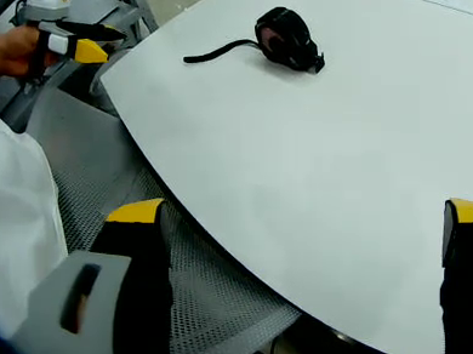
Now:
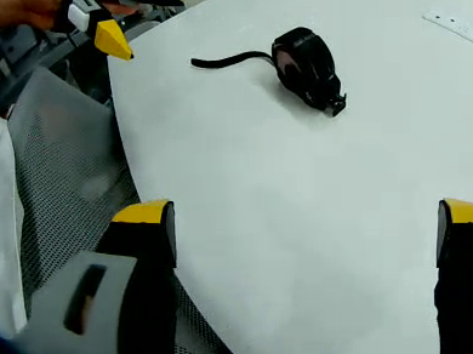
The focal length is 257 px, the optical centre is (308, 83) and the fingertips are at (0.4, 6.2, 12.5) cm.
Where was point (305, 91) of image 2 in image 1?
[289, 57]
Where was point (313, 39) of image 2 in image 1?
[289, 13]
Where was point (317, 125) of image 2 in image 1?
[303, 83]
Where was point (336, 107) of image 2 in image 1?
[317, 65]
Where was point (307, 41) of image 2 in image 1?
[284, 16]
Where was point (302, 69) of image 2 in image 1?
[284, 38]
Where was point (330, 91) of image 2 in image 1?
[310, 54]
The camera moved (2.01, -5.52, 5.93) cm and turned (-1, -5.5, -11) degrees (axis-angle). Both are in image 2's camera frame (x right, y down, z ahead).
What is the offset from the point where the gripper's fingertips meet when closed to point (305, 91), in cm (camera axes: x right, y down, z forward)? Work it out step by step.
Match in image 1: (289, 57)
Lens distortion: small
Corrected for the turn = (289, 57) rotated by (1, 5.5, 11) degrees = (319, 52)
Shift in y = 52 - 91 = -39 px
Pixels from centre = 52 - 83 = -31 px
Depth = (focal length * move down - pixels from centre * move ahead) / shift = (257 * (-5.52) - (-31) * 5.93) / (-39) = (-1418.64 - (-183.83)) / (-39) = -1234.81 / (-39) = 31.7 cm
Right of the camera = (x - centre x) * depth / focal length = (305 - 308) * 31.7 / 257 = -0.4 cm
Down from the camera = (y - centre y) * depth / focal length = (91 - 83) * 31.7 / 257 = 1.0 cm
Offset = (right, down, depth) - fingertips = (-0.4, 1.0, 31.7) - (0.4, 6.2, 12.5) = (-0.8, -5.2, 19.2) cm
Between the fingers? no
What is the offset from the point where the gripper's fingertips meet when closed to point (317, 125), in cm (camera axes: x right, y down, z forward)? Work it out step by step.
Match in image 1: (303, 83)
Lens distortion: small
Corrected for the turn = (303, 83) rotated by (1, 5.5, 11) degrees = (328, 80)
Shift in y = 80 - 125 = -45 px
Pixels from centre = 80 - 83 = -3 px
Depth = (focal length * move down - pixels from centre * move ahead) / shift = (257 * (-5.52) - (-3) * 5.93) / (-45) = (-1418.64 - (-17.79)) / (-45) = -1400.85 / (-45) = 31.1 cm
Right of the camera = (x - centre x) * depth / focal length = (317 - 308) * 31.1 / 257 = 1.1 cm
Down from the camera = (y - centre y) * depth / focal length = (125 - 83) * 31.1 / 257 = 5.1 cm
Offset = (right, down, depth) - fingertips = (1.1, 5.1, 31.1) - (0.4, 6.2, 12.5) = (0.7, -1.1, 18.6) cm
Between the fingers? no
